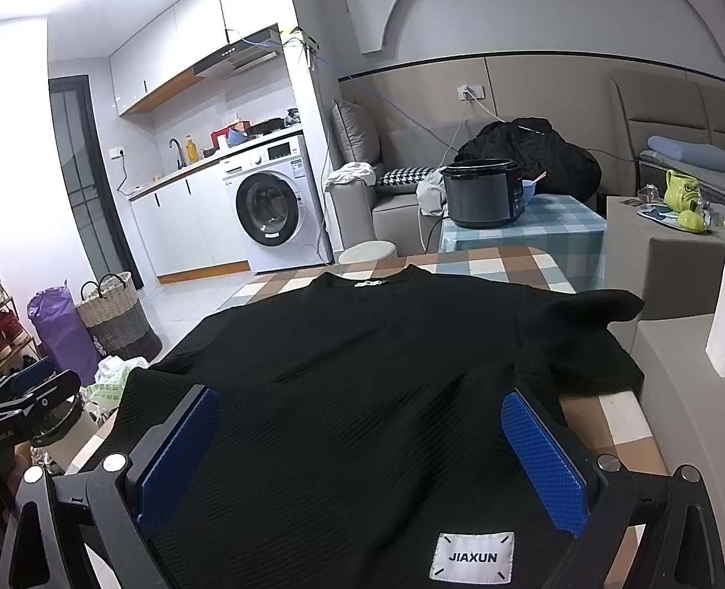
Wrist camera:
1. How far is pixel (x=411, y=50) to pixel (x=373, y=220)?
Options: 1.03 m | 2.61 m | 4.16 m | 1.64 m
1.64 m
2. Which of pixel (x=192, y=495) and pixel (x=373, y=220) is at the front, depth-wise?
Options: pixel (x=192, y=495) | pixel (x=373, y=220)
pixel (x=192, y=495)
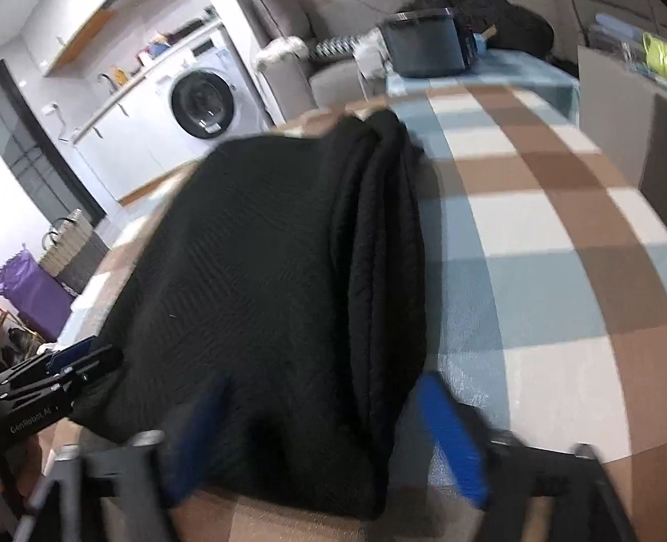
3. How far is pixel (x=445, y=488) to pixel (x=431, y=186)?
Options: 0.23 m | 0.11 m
0.23 m
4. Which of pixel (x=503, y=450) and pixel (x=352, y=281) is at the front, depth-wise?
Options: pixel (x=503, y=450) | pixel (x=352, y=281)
pixel (x=503, y=450)
